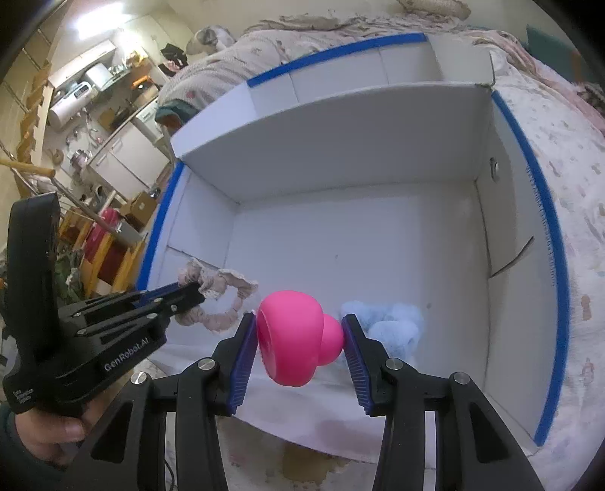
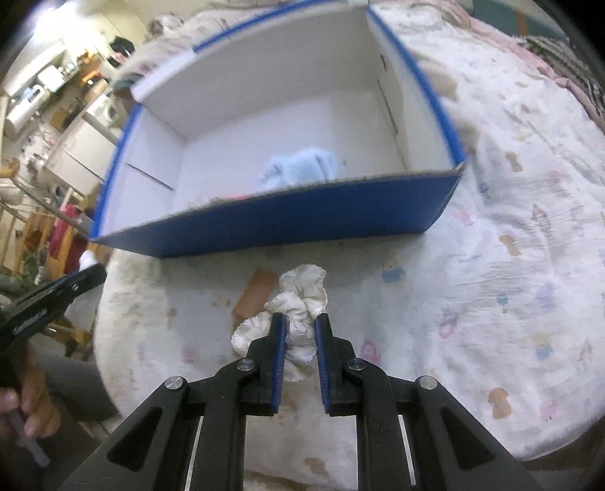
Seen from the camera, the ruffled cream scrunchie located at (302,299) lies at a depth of 13 cm.
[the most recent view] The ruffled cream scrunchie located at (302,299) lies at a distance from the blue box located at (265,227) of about 6 cm.
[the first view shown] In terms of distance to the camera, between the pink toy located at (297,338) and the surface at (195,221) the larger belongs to the surface at (195,221).
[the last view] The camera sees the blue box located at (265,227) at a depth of 16 cm.
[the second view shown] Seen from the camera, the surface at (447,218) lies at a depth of 18 cm.
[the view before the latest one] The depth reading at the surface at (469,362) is 15 cm.
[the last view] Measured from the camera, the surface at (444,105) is 16 cm away.
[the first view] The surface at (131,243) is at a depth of 134 cm.
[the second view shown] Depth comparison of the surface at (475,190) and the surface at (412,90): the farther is the surface at (475,190).
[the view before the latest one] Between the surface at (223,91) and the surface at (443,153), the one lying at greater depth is the surface at (223,91).
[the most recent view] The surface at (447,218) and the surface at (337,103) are 19 cm apart.
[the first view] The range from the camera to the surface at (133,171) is 189 cm.
